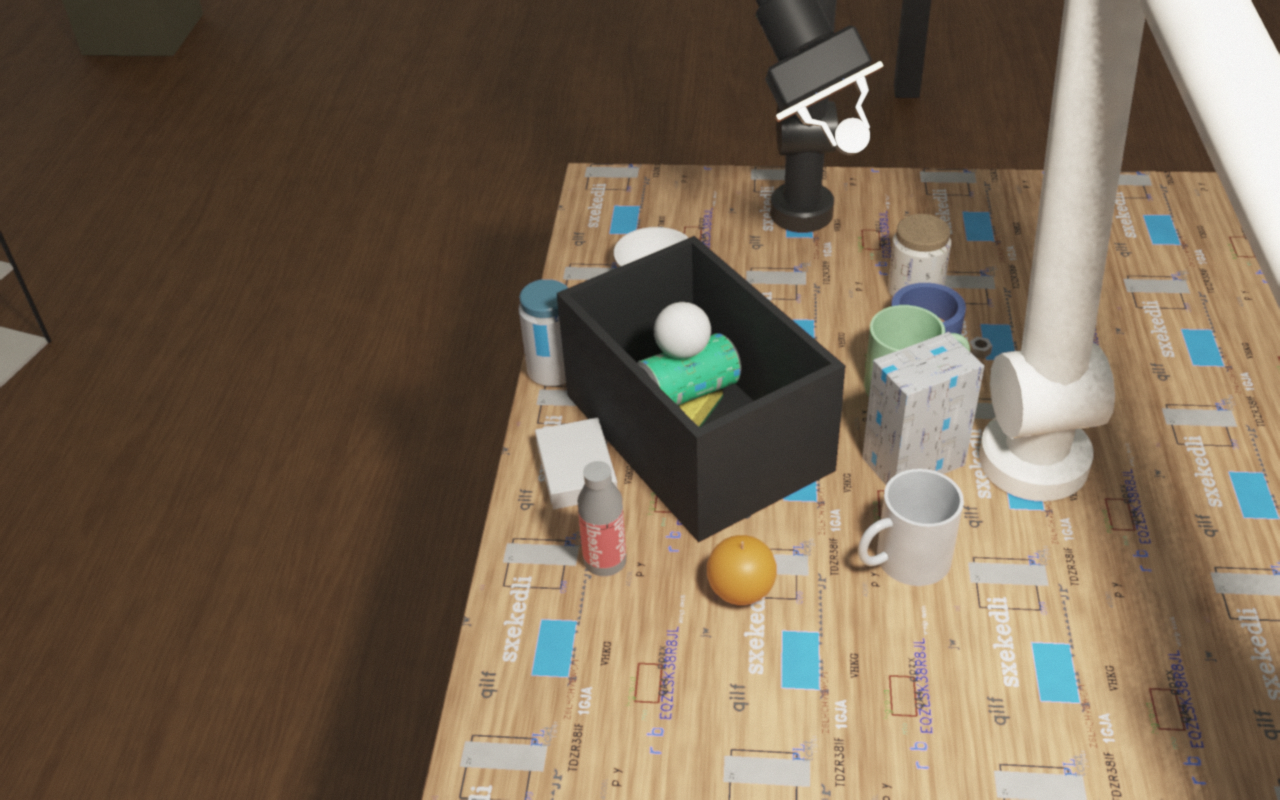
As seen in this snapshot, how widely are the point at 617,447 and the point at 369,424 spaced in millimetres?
1085

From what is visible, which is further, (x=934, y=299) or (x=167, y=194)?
(x=167, y=194)

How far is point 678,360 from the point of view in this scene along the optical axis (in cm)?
154.6

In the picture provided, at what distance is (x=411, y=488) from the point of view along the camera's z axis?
2.416m

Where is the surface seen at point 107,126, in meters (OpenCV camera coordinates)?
(-1.405, -0.722, 3.418)

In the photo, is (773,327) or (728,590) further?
(773,327)

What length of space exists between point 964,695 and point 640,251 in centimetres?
82.2

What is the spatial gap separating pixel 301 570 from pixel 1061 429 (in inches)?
54.33

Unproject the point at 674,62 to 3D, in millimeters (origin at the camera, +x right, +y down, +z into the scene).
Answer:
(94, -924, 3545)

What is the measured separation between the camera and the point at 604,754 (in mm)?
1287

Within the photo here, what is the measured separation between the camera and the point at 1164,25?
1.038 m

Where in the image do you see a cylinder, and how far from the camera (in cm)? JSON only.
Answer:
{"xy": [851, 136], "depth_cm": 146.5}

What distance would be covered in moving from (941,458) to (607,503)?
16.37 inches

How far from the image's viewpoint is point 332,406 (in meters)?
2.589

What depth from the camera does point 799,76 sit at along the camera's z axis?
1449 mm

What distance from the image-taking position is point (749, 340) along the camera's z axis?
5.213ft

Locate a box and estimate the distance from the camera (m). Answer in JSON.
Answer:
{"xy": [570, 458], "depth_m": 1.550}

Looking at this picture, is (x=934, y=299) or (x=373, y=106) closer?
(x=934, y=299)

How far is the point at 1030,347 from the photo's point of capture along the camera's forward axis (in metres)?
1.419
